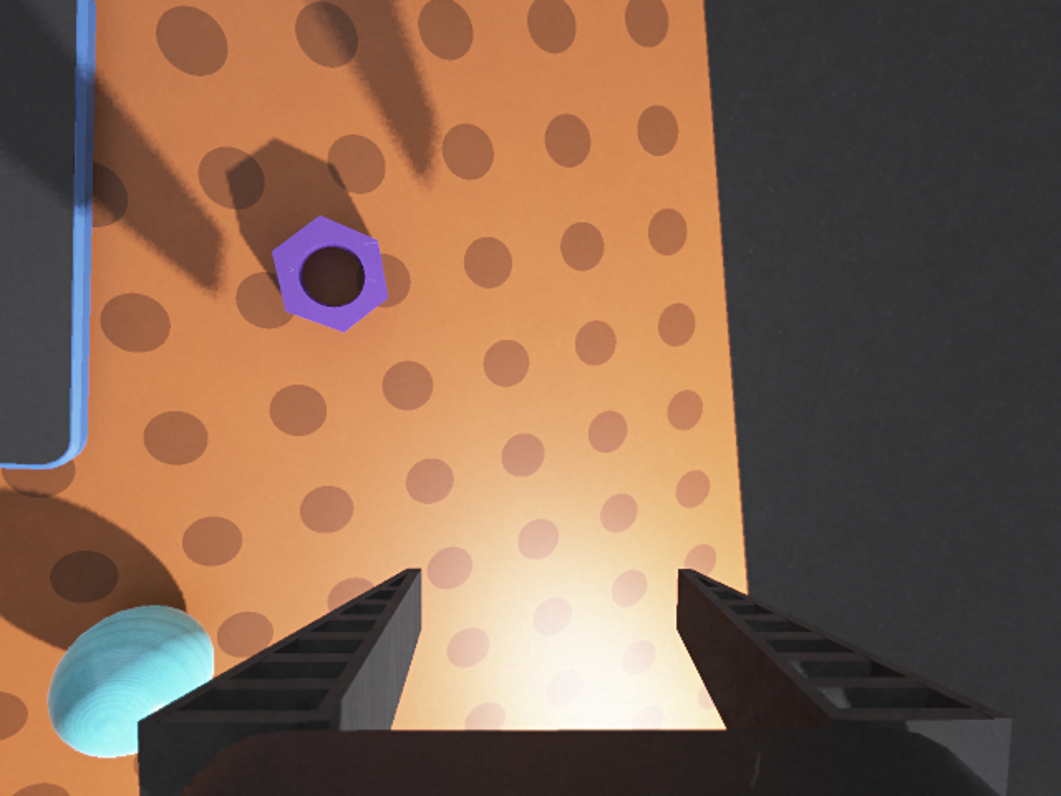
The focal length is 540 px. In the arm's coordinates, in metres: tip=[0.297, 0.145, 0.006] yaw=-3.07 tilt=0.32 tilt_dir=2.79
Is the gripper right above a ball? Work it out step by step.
Ball: at (126, 677)
Spot straight below the gripper: (485, 499)
Gap right in the image ~ -0.116 m
Gap up in the image ~ -0.026 m
Image right, in the arm's axes = (cos(yaw), sin(yaw)) = (cos(-3.07), sin(-3.07)) = (-0.997, -0.072)
Image up, in the arm's axes = (-sin(yaw), cos(yaw)) = (0.072, -0.997)
Move = gap right * image right + gap up * image up = -0.116 * (-0.997, -0.072) + (-0.026) * (0.072, -0.997) = (0.114, 0.034) m
New position = tip + move = (0.297, 0.145) + (0.114, 0.034) = (0.411, 0.179) m
Distance to move = sqrt(0.114**2 + 0.034**2) = 0.119 m
Lined up (within 0.02 m)? 0.119 >= 0.02, so no
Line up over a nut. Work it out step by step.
Nut: at (329, 236)
Spot straight below the gripper: (485, 499)
Gap right in the image ~ -0.055 m
Gap up in the image ~ 0.101 m
Image right, in the arm's axes = (cos(yaw), sin(yaw)) = (cos(-3.07), sin(-3.07)) = (-0.997, -0.072)
Image up, in the arm's axes = (-sin(yaw), cos(yaw)) = (0.072, -0.997)
Move = gap right * image right + gap up * image up = -0.055 * (-0.997, -0.072) + 0.101 * (0.072, -0.997) = (0.062, -0.097) m
New position = tip + move = (0.297, 0.145) + (0.062, -0.097) = (0.359, 0.048) m
Distance to move = sqrt(0.062**2 + (-0.097)**2) = 0.115 m
Lined up before moving (within 0.02 m)? 0.115 >= 0.02, so no
